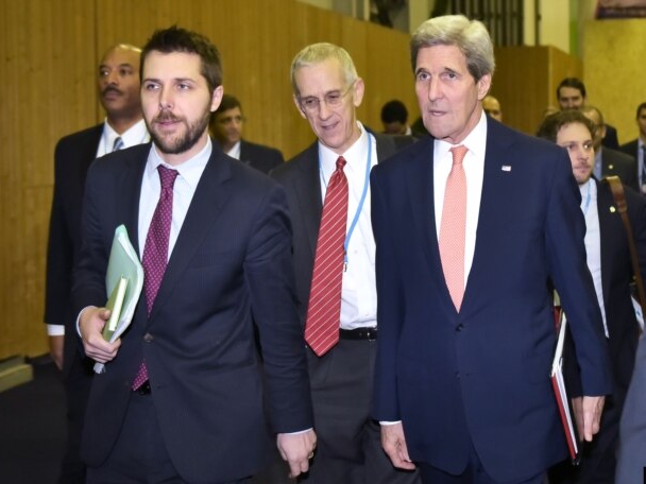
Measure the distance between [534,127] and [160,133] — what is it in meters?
19.6

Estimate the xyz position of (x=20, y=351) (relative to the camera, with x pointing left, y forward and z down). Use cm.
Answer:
(232, 883, 85)

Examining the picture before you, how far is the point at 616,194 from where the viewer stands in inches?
201

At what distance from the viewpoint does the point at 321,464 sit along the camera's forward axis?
4402 millimetres

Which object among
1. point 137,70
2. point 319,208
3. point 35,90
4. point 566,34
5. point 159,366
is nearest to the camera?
point 159,366

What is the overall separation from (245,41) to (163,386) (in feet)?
32.5

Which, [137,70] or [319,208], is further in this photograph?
[137,70]

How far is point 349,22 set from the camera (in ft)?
52.0

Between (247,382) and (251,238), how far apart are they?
408mm

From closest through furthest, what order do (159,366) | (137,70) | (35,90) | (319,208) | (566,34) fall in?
(159,366)
(319,208)
(137,70)
(35,90)
(566,34)

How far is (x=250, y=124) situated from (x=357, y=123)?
27.2 ft

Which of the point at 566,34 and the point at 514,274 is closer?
the point at 514,274

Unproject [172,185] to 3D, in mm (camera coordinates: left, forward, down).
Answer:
(431, 3292, -163)

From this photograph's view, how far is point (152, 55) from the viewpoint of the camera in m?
3.34

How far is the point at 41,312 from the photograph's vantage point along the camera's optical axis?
912 cm

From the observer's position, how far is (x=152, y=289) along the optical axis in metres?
3.22

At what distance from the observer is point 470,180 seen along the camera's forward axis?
3495mm

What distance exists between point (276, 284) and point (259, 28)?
10114 millimetres

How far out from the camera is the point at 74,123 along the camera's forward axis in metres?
9.40

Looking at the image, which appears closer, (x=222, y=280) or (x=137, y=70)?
(x=222, y=280)

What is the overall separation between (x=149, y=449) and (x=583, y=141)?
9.10ft

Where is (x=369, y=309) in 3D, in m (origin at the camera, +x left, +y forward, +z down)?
(-0.17, 4.25, 0.25)

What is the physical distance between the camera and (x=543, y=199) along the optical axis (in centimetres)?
341
